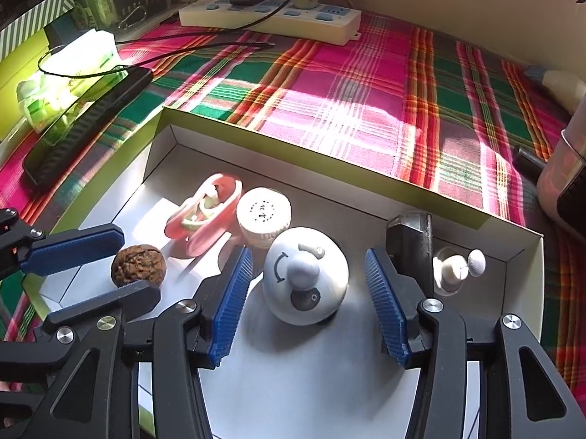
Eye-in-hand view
Judging by the photo, is the small round white container at pixel (263, 216) more to the left or more to the right than the dark block at pixel (411, 238)?
Answer: left
Is the small round white container at pixel (263, 216) wider than 40 millimeters across? True or false?
Answer: false
With the dark block at pixel (411, 238) as reference, answer right or left: where is the box at pixel (306, 162) in the image?
Answer: left
Which side of the image would the dark block at pixel (411, 238) move toward on its way to the knob at pixel (306, 281), the left or the right?
Answer: left
Considering only the vertical axis of the image, is the box at pixel (306, 162) down or up from the knob at pixel (306, 281)?
Answer: up
Relative to the camera, is the dark block at pixel (411, 238) closer or farther than the plaid cloth at pixel (376, 95)?
Answer: closer
Horizontal position check: is the plaid cloth at pixel (376, 95) right or left of the small round white container at pixel (263, 216) in the image?
Answer: right
